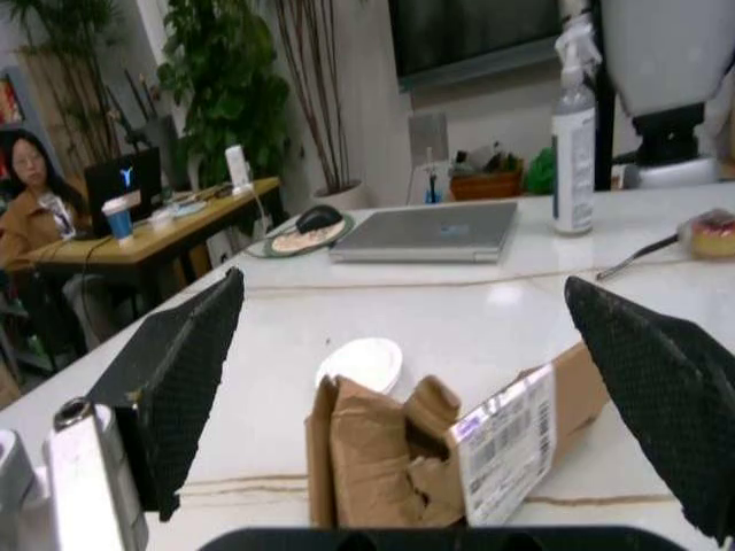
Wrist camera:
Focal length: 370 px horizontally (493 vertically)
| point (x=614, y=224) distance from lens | 55.8 centimeters |
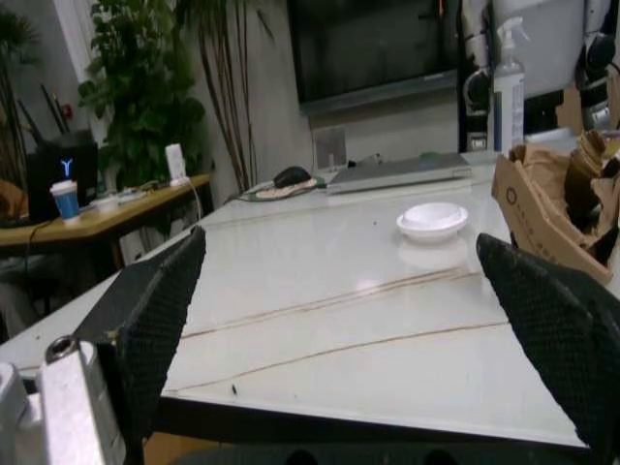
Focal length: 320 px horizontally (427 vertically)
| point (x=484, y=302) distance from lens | 29.5 centimeters |
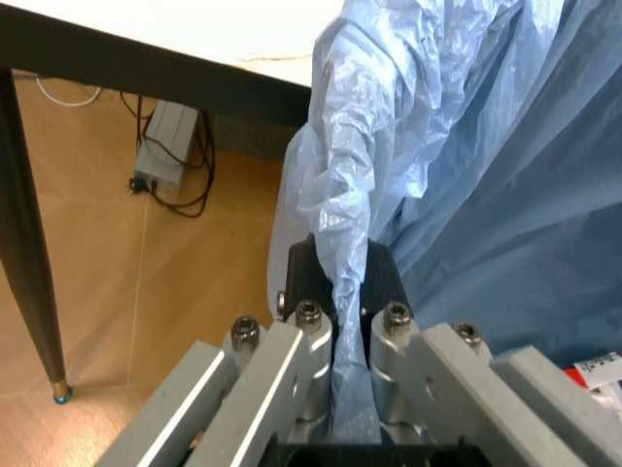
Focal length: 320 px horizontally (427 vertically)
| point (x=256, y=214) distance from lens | 108.2 centimeters |
